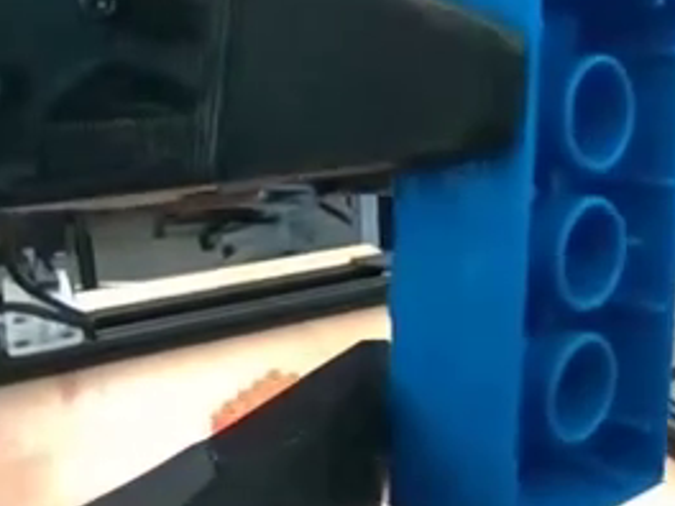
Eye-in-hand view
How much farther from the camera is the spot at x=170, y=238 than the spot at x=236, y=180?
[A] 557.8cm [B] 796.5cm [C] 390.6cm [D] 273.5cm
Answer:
[C] 390.6cm
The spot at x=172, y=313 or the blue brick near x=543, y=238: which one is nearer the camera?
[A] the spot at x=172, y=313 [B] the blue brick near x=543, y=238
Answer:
[B] the blue brick near x=543, y=238
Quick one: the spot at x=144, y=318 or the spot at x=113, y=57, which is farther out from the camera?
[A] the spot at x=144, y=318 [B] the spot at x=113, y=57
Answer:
[A] the spot at x=144, y=318
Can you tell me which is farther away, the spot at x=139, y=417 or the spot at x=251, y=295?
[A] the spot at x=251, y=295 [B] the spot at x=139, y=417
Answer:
[A] the spot at x=251, y=295
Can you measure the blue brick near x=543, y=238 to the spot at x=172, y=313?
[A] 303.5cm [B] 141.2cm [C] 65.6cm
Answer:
[C] 65.6cm
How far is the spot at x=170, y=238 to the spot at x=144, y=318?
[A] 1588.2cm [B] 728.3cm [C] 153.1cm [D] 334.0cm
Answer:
[D] 334.0cm
